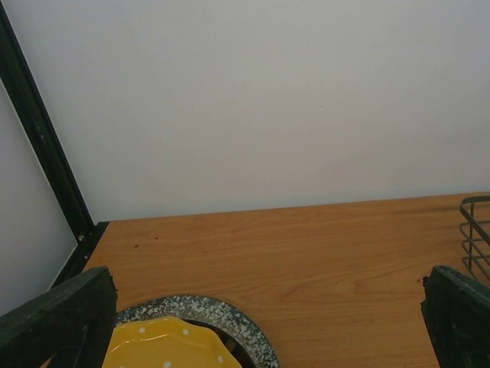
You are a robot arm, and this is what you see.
For alignment with the orange-yellow plate at (161, 344), the direction of travel is left.
To line the gripper up with the grey speckled plate at (220, 312), it needs to move 0.060 metres left.
In the camera picture, the vertical way to aim at the grey speckled plate at (220, 312) is down.
